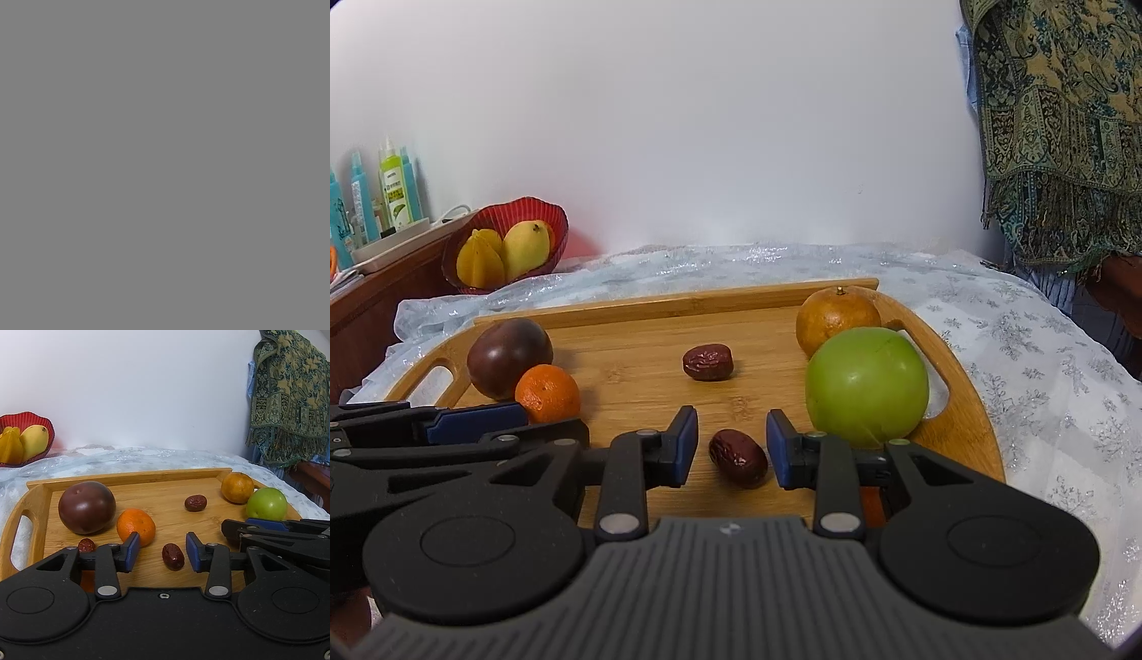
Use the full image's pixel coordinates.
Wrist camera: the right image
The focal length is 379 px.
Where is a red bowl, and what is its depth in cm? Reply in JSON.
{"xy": [553, 214], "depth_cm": 54.8}
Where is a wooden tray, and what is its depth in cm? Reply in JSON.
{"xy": [964, 407], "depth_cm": 15.2}
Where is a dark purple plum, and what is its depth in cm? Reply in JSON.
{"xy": [507, 357], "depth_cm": 21.3}
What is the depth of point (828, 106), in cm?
51.1
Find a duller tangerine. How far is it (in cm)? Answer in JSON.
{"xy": [838, 317], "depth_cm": 21.5}
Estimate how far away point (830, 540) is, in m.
0.052
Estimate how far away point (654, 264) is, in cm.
46.6
